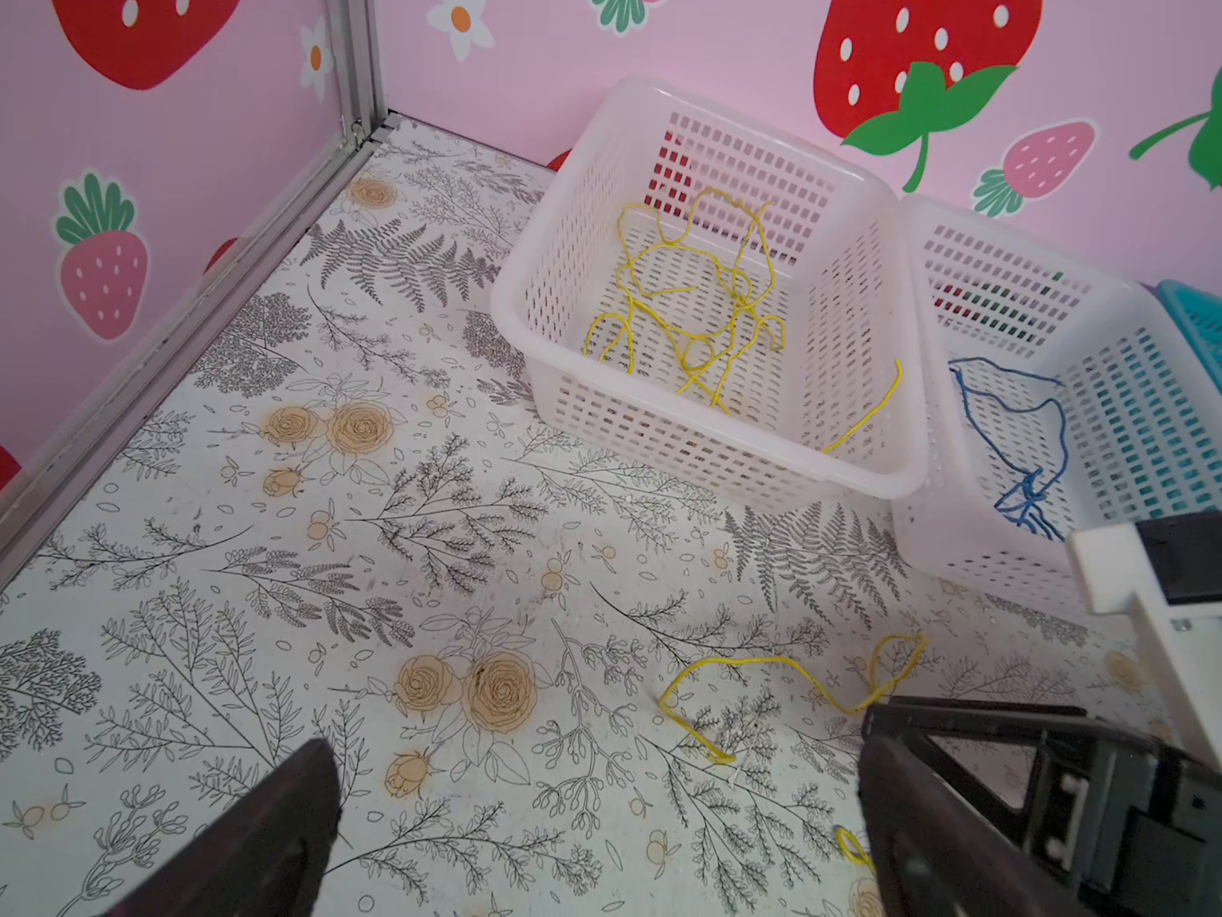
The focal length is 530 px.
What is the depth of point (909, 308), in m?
0.382
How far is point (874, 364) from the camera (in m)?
0.377
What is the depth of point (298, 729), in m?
0.260
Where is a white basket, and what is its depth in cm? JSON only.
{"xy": [664, 144], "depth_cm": 50.2}
